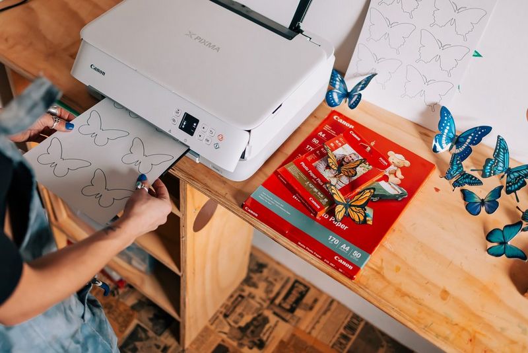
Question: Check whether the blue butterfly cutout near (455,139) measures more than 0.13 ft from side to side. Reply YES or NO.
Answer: YES

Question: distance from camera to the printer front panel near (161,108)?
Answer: Approximately 4.5 ft.

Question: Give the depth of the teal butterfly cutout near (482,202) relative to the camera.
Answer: It's 4.7 ft away.

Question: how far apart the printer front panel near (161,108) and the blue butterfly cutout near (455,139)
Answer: ~1.9 ft

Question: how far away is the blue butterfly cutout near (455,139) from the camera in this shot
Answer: 4.9 ft or so.

